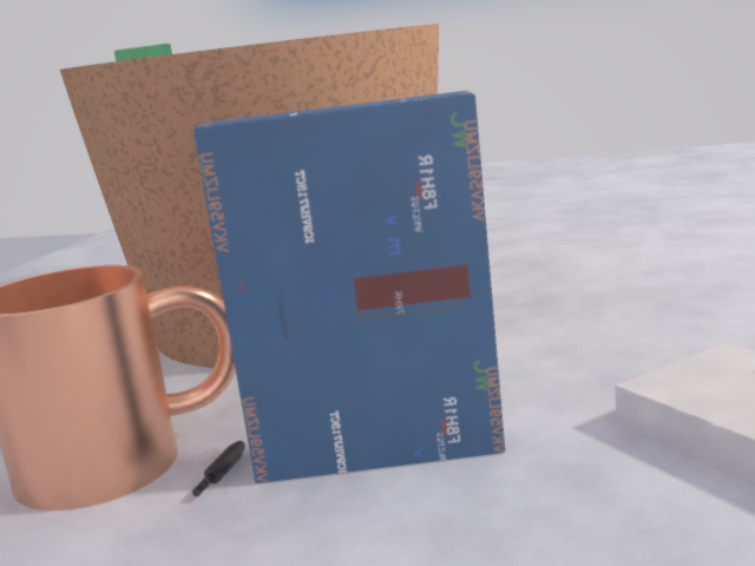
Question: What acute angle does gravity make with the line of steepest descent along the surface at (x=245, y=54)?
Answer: 6 deg

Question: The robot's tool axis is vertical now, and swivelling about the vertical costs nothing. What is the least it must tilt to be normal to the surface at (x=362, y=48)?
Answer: 84 deg

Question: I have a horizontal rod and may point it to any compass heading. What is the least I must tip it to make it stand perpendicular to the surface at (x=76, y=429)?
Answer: 0 deg

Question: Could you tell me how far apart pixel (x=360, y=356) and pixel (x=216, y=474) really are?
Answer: 7.8 cm

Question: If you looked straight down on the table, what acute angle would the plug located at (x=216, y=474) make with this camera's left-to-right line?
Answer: 73 deg

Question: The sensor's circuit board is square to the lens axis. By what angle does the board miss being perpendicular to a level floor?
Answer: 16 deg

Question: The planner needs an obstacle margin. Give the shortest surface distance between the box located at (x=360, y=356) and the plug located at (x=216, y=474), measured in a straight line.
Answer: 0.8 cm

